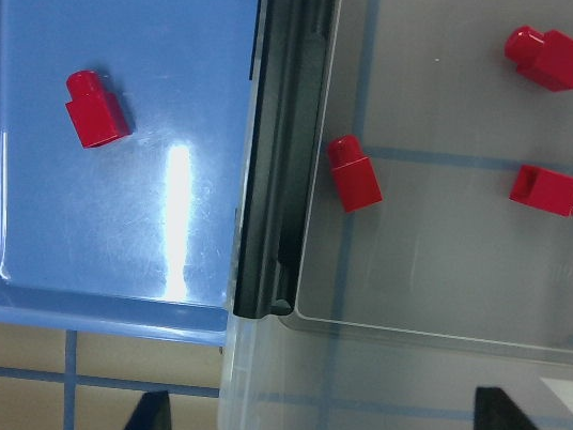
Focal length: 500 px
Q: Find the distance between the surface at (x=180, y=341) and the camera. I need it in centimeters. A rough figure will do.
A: ~42 cm
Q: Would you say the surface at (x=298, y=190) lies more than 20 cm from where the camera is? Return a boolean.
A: true
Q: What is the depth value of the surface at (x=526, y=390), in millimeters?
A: ~453 mm
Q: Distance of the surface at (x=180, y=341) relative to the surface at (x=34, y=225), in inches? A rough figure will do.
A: ~6 in
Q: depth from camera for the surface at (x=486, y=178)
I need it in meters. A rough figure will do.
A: ~0.42 m
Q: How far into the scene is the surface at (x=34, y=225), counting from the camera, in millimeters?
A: ~428 mm
